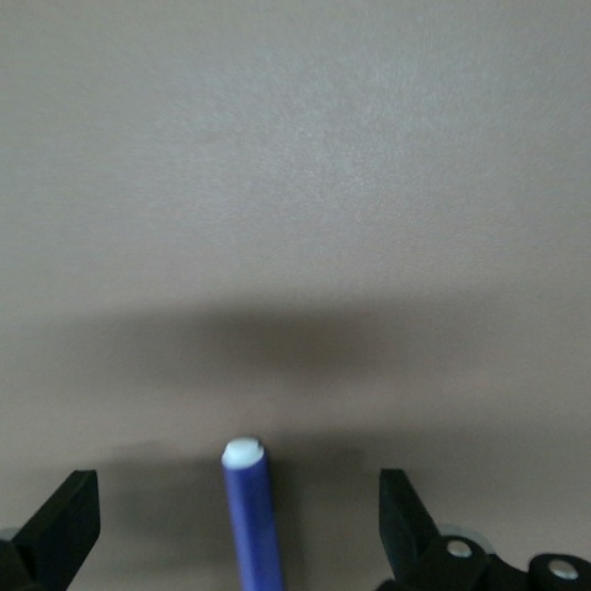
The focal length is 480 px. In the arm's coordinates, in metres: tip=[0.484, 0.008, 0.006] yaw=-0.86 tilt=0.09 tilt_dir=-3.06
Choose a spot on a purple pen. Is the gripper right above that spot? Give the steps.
Purple pen: at (253, 517)
Spot straight below the gripper: (239, 481)
Error right in the picture ~ 0.005 m
Error up in the picture ~ -0.011 m
Picture right, in the arm's axes = (cos(yaw), sin(yaw)) = (cos(-0.86), sin(-0.86)) = (0.652, -0.758)
Picture up, in the arm's axes = (-sin(yaw), cos(yaw)) = (0.758, 0.652)
Move = error right * picture right + error up * picture up = 0.005 * (0.652, -0.758) + (-0.011) * (0.758, 0.652) = (-0.005, -0.011) m
Target = tip + move = (0.484, 0.008) + (-0.005, -0.011) = (0.479, -0.003) m
Distance to move = sqrt((-0.005)**2 + (-0.011)**2) = 0.012 m
Lined up (within 0.02 m)? 0.012 < 0.02, so yes
